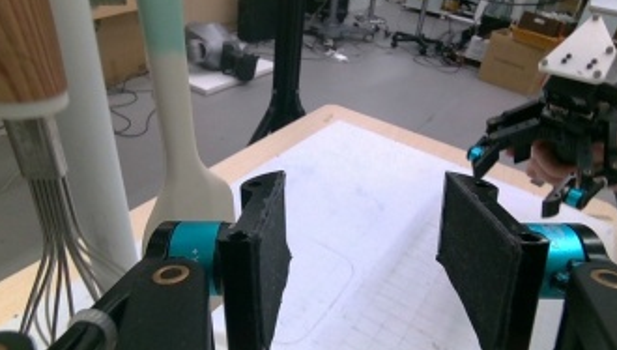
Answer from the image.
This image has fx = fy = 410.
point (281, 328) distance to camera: 15.7 in
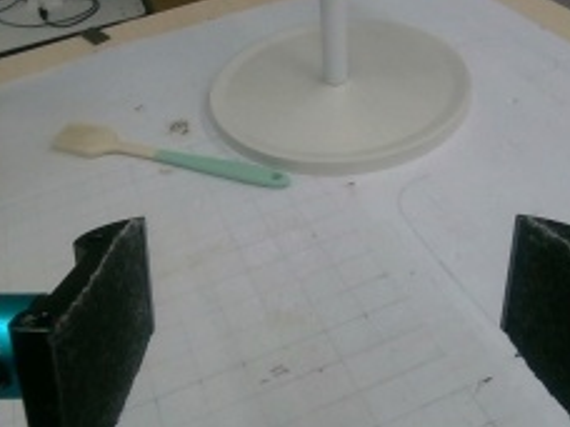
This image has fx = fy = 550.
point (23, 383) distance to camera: 2.7 in
